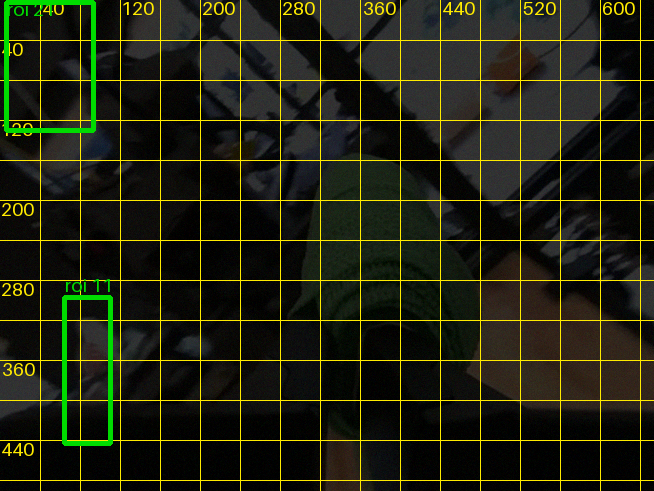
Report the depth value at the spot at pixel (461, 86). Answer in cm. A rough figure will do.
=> 289
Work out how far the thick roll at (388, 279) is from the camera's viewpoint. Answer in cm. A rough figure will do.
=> 9
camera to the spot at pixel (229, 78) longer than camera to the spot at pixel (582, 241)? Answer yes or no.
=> yes
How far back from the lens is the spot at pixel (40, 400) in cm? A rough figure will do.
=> 343
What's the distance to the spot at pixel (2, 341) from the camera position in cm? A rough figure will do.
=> 324
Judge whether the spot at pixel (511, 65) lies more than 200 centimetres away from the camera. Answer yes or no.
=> yes
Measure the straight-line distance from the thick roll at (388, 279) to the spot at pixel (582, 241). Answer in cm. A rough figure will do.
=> 56
